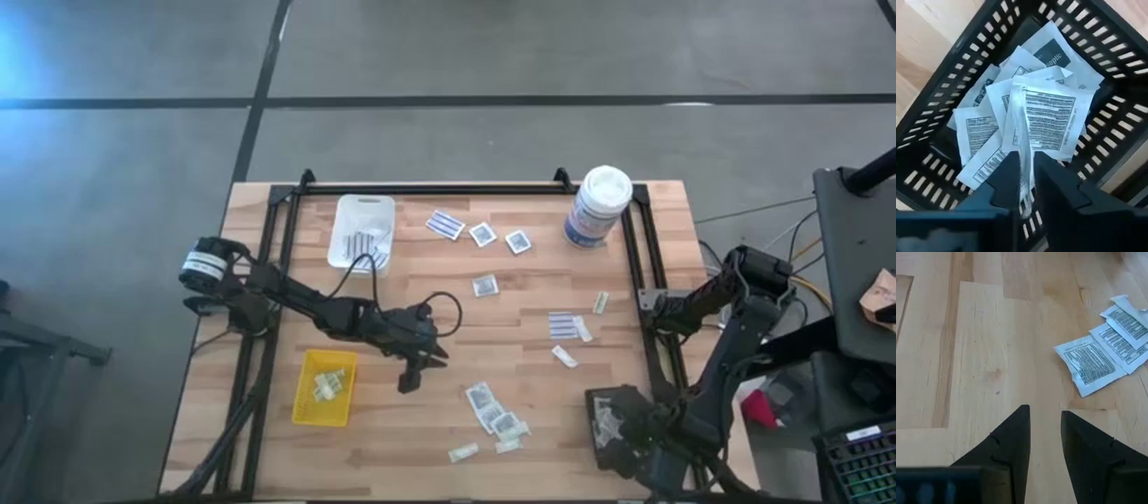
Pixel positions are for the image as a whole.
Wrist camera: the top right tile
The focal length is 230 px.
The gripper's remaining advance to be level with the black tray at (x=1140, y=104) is 4.0 cm.
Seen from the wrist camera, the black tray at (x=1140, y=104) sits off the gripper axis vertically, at 1.9 cm up.
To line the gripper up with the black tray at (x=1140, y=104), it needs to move 7.0 cm right.
